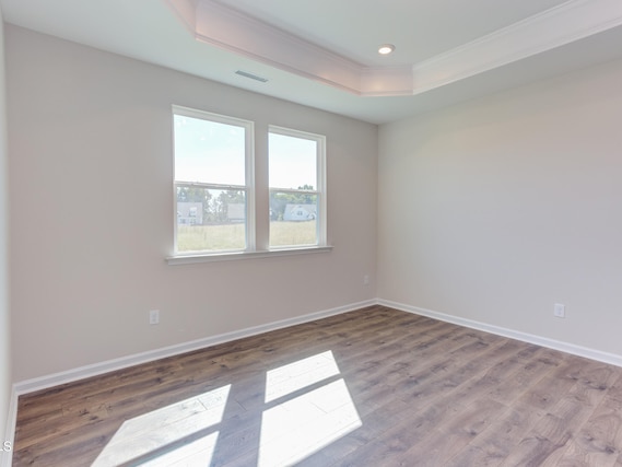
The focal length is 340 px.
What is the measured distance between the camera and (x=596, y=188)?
2.85 m

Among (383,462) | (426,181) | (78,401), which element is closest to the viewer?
(383,462)

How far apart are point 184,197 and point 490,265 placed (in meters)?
3.21

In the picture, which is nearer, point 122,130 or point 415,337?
point 122,130

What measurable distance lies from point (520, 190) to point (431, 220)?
1.07m

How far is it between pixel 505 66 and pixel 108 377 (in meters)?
4.10

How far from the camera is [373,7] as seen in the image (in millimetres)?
2517

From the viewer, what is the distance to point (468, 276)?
3.82 m

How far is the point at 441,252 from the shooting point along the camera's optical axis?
4082 mm

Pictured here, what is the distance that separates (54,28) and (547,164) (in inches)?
163

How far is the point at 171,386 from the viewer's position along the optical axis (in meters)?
2.55

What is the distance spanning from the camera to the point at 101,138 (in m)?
2.74

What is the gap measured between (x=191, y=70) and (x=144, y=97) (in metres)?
0.47

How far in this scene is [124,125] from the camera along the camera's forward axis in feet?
9.31

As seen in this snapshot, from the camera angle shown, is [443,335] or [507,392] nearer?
[507,392]

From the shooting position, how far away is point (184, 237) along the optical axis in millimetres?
3216

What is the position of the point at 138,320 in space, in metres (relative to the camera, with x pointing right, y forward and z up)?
(-1.45, 2.95, -0.74)

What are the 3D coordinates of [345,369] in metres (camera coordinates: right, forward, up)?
(0.29, 2.78, -1.11)

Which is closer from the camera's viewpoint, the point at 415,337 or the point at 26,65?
the point at 26,65

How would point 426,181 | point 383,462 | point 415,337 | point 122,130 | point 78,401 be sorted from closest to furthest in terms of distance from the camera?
point 383,462, point 78,401, point 122,130, point 415,337, point 426,181

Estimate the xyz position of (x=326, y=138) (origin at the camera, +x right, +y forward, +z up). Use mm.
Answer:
(195, 4207, 1172)

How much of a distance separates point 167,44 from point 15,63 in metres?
0.99

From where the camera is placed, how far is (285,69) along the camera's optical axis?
9.87ft
